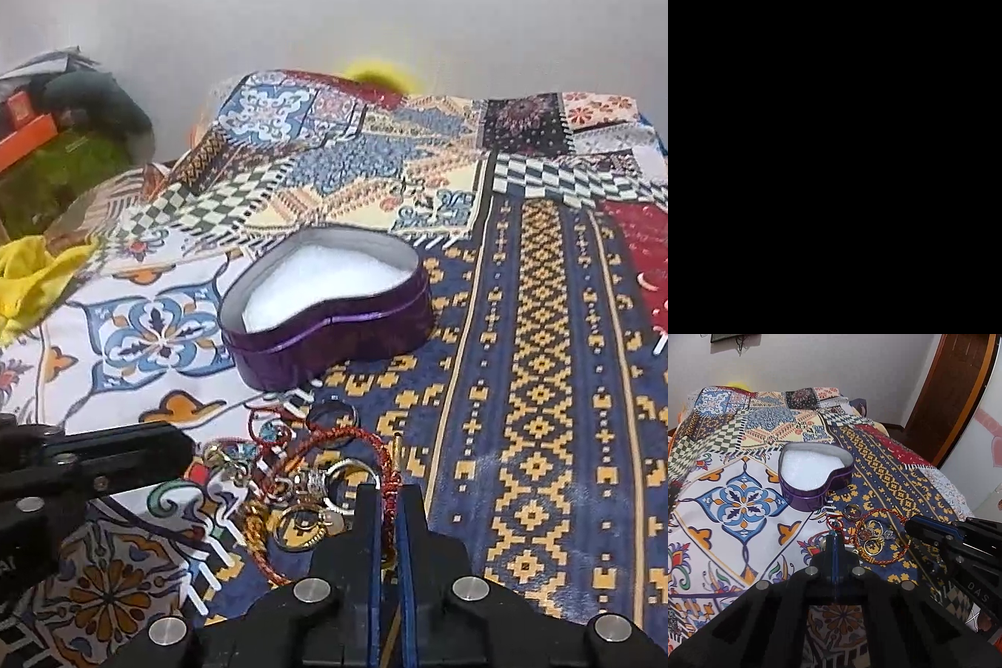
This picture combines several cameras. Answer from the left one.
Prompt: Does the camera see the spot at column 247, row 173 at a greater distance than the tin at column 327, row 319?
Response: yep

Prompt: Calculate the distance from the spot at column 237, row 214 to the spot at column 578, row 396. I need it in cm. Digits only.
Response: 29.0

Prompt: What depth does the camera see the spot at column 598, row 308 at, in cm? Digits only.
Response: 19.7

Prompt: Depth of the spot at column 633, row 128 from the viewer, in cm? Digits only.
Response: 52.1

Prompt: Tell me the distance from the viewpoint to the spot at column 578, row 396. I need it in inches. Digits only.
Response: 6.3

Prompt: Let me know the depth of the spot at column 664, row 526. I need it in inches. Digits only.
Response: 4.2

